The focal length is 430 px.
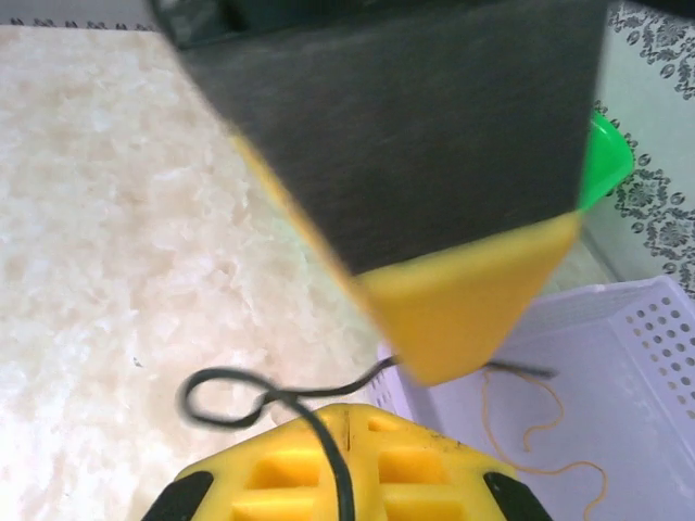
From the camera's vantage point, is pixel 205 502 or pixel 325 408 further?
pixel 325 408

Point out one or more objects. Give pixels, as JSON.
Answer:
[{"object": "orange cable", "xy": [542, 424]}, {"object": "black cable", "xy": [230, 393]}]

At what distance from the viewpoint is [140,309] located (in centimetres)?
35.3

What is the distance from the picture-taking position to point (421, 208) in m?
0.056

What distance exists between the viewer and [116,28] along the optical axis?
0.581 meters

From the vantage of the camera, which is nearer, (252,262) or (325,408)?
(325,408)

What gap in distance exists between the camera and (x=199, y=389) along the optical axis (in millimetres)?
334

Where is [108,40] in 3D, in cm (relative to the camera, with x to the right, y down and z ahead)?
(-29.1, -27.2, 51.3)

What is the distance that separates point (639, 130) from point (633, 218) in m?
0.105

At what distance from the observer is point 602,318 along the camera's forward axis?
46.7 cm

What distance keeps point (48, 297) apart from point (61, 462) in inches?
5.06

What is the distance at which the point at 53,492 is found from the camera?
27.6cm

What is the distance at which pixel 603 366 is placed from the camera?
0.444 metres

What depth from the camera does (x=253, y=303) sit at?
383 millimetres

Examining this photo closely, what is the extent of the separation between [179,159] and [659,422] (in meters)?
0.560

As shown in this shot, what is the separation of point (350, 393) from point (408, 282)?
0.319 meters

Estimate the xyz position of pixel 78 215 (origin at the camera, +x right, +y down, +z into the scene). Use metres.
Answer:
(-0.243, -0.045, 0.383)

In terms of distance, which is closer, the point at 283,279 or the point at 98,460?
the point at 98,460
